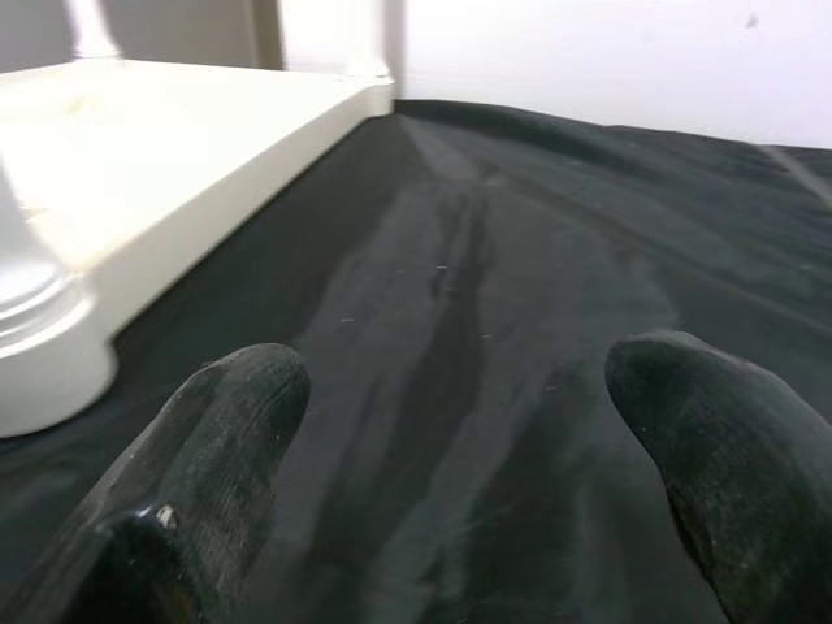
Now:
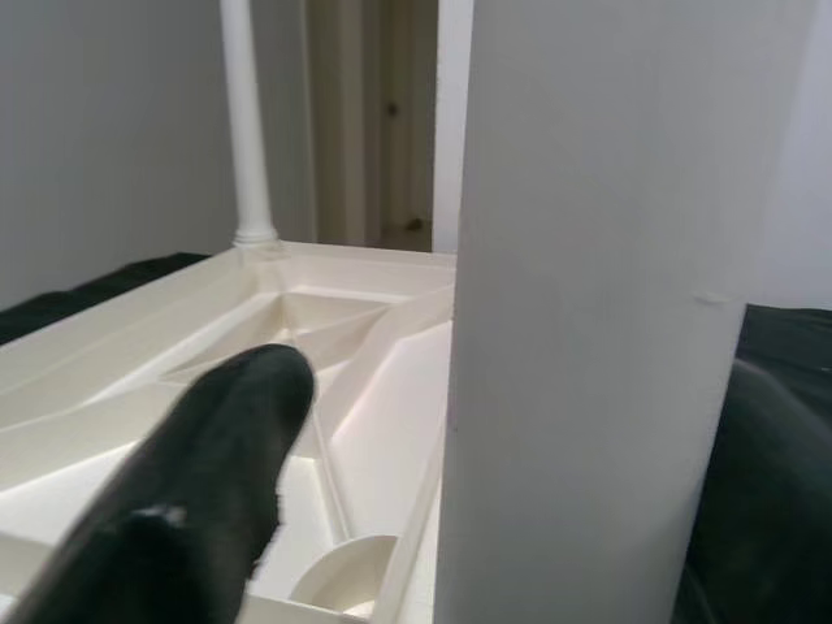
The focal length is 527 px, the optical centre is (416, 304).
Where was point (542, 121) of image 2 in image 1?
out of view
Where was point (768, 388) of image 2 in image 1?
on the gripper
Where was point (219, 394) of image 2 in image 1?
on the gripper
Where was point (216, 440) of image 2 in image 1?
on the gripper
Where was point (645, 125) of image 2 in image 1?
out of view
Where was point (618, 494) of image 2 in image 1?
out of view
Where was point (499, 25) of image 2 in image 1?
out of view
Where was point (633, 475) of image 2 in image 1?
out of view
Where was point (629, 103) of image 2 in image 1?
out of view
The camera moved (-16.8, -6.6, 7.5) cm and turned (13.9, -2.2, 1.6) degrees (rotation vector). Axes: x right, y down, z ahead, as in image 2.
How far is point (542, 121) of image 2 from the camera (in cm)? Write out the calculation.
In image 1: out of view, so can't triangulate
Depth ≈ 5.7 cm
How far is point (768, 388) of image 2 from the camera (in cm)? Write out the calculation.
In image 1: it moves with the camera, so can't triangulate
Depth ≈ 6.7 cm
